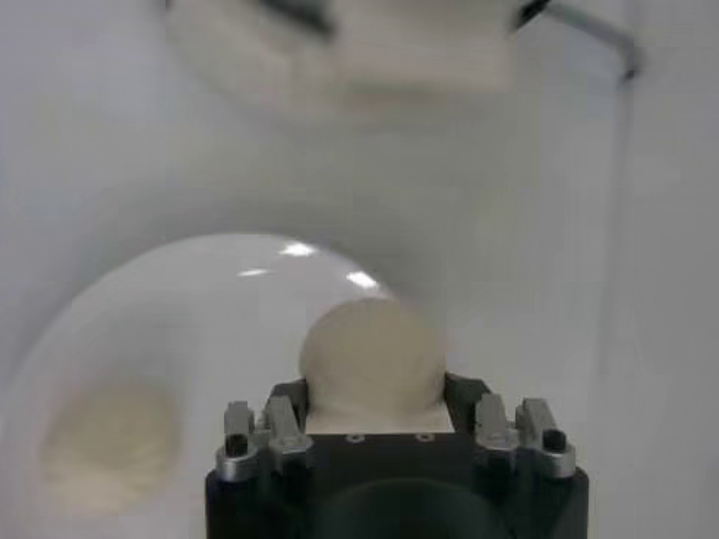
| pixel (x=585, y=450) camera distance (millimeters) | 458 |
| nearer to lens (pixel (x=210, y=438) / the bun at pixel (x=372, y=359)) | bun at pixel (x=372, y=359) |
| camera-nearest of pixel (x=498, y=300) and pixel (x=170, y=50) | pixel (x=170, y=50) |
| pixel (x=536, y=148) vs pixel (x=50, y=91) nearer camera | pixel (x=50, y=91) |
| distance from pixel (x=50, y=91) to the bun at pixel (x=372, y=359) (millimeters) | 299 |
